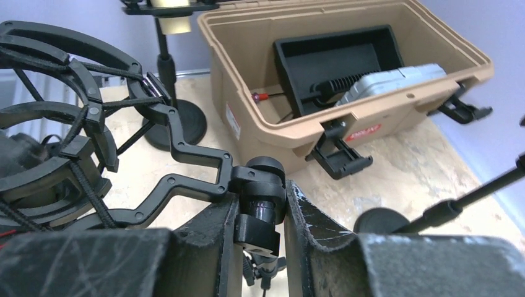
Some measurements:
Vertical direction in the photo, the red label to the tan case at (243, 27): up.
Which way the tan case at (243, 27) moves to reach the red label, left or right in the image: right.
